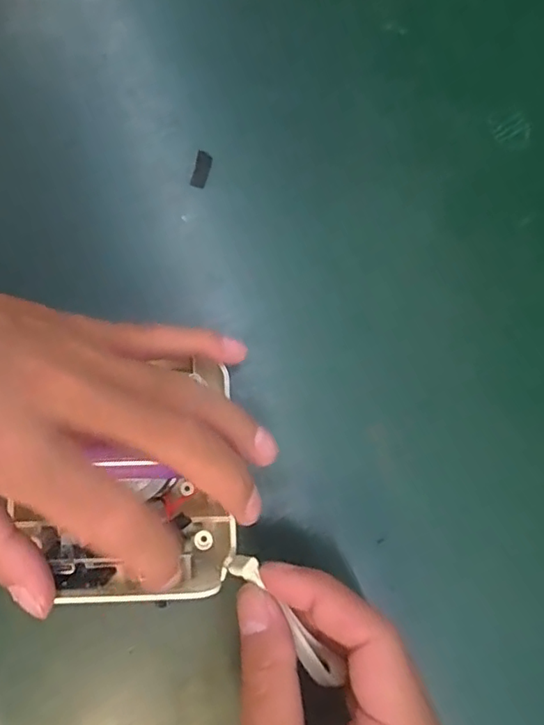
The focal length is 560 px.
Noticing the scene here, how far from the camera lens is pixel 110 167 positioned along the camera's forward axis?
0.896ft

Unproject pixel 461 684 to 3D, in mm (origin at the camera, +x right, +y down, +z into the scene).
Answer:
(78, 136, 268)

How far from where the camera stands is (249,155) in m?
0.277

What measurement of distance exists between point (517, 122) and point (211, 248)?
171mm

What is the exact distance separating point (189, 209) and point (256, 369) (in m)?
0.086

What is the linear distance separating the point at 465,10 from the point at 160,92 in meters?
0.167

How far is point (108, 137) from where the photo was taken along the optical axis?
0.272 metres

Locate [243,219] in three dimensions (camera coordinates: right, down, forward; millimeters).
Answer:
(-16, -73, 273)

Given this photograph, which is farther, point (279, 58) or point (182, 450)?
point (279, 58)

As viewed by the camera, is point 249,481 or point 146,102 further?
point 146,102

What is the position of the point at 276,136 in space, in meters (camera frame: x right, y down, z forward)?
(0.001, -0.119, 0.282)

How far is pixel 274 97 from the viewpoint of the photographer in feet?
0.926

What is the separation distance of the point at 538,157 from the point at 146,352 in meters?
0.224

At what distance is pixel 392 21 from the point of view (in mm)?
288

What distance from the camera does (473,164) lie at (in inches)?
11.60

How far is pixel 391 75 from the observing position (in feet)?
0.952

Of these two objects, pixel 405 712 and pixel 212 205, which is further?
pixel 212 205

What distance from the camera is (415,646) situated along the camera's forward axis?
0.264 m

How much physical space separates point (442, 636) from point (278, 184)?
0.725 feet

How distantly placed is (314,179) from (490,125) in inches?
3.76

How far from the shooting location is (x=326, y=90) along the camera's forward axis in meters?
0.287
